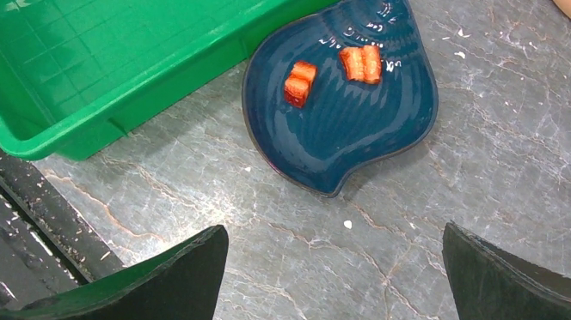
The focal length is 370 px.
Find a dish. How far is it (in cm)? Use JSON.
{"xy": [360, 122], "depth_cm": 32.5}
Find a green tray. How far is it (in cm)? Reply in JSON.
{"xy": [96, 51], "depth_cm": 33.6}
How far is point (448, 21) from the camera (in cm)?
37.2
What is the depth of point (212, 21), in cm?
35.1
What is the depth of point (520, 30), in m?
0.376
